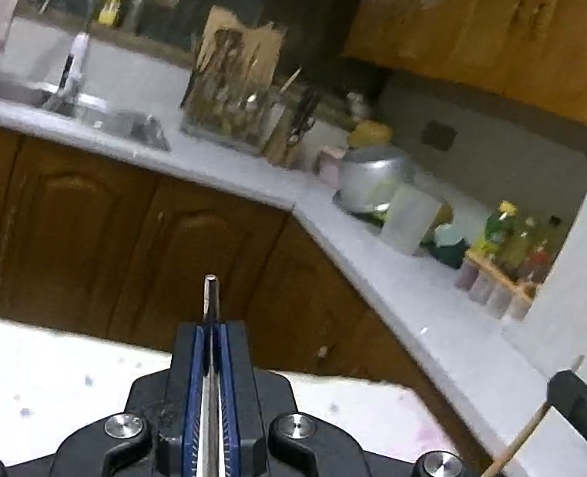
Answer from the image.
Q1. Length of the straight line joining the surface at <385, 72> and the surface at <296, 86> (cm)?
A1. about 61.5 centimetres

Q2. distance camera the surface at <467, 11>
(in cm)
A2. about 118.8 centimetres

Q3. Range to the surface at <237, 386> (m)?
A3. about 0.092 metres

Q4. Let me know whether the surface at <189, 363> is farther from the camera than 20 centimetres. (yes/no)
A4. no

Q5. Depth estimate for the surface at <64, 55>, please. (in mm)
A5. about 1365 millimetres

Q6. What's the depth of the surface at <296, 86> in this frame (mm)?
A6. about 1564 millimetres

